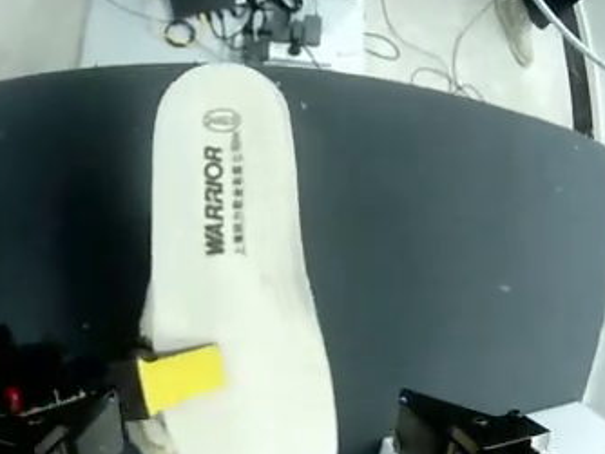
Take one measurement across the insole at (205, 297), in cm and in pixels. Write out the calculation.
Actual span ≈ 7.5 cm
Opposite edges: (147, 297), (312, 297)
Span in the image = 312 - 147 = 165 px
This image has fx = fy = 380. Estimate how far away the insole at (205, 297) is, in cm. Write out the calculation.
Distance from the camera = focal length · actual span / span in the image = 380 · 7.5 / 165 = 17.3 cm
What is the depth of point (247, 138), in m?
0.173
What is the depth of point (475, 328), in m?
0.379
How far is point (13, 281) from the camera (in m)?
0.331
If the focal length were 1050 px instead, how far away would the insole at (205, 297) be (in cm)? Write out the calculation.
Distance from the camera = focal length · actual span / span in the image = 1050 · 7.5 / 165 = 47.7 cm
